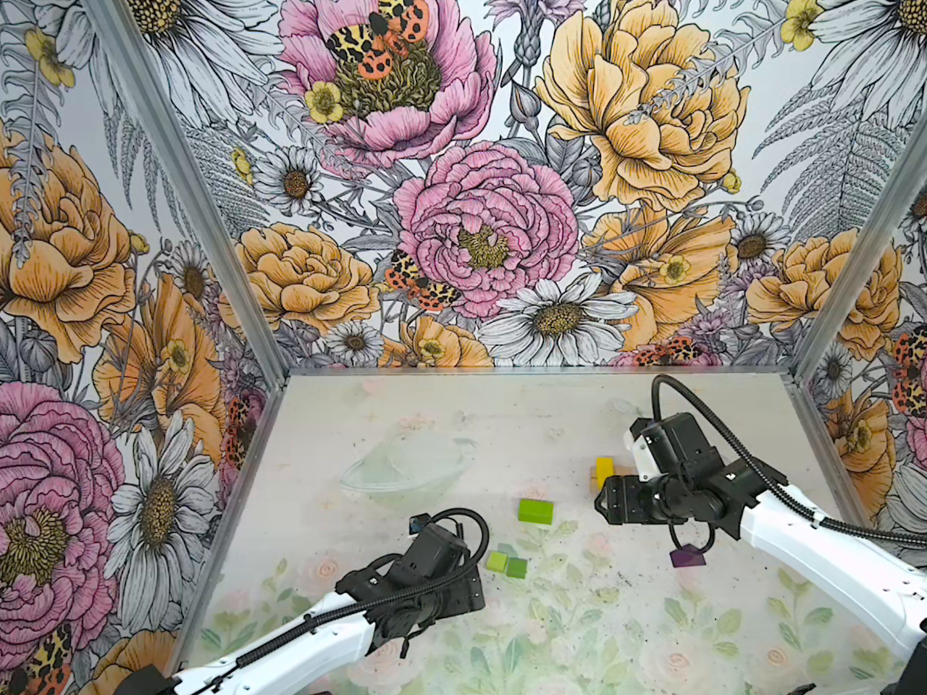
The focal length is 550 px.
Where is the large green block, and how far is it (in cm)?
(533, 511), 101.7 cm
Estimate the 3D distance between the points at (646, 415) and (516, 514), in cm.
36.8
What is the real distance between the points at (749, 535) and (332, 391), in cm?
94.1
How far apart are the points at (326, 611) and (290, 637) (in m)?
0.05
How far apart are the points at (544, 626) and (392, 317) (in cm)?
69.4
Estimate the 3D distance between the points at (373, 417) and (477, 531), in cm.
35.5
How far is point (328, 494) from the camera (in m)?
1.04
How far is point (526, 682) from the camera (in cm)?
82.5
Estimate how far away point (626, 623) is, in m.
0.88
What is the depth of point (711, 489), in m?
0.59
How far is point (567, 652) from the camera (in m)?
0.85
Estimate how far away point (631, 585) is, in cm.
92.4
